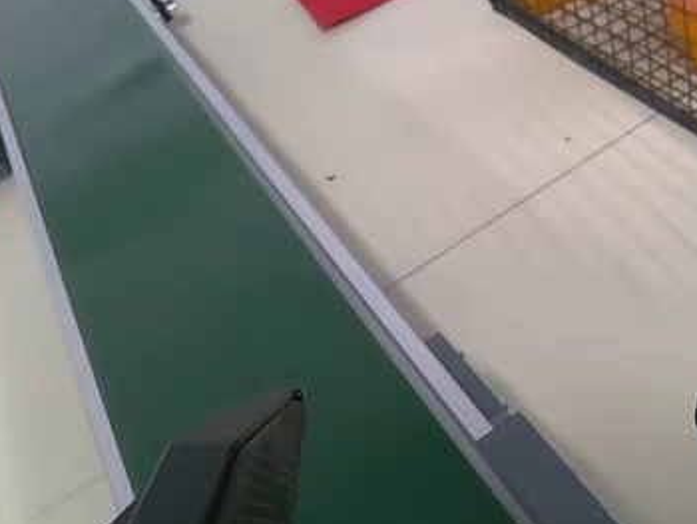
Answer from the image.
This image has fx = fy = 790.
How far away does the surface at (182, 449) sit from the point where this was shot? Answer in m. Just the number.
0.078
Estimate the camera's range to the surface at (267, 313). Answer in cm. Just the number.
24.5
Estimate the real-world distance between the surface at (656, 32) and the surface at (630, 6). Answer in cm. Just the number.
3.5
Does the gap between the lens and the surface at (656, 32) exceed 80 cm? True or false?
False.
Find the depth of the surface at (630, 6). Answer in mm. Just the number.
415
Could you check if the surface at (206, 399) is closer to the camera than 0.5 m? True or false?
True.
